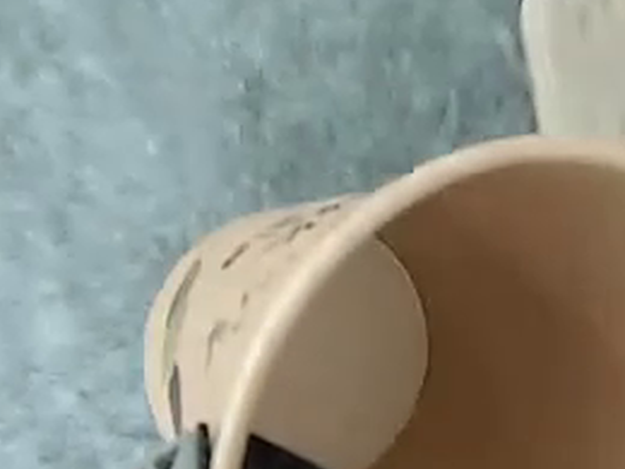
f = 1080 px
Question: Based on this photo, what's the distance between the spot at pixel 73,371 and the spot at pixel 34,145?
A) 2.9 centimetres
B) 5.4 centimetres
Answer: B

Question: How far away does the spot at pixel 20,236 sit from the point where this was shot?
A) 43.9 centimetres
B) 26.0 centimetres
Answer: B

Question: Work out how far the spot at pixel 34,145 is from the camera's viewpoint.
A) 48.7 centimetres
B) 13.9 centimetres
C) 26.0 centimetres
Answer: C

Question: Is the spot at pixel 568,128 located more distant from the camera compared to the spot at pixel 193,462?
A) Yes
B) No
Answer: A

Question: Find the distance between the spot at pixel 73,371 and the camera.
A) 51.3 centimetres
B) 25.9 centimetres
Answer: B

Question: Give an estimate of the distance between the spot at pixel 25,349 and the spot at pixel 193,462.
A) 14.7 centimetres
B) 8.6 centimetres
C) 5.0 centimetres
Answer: A

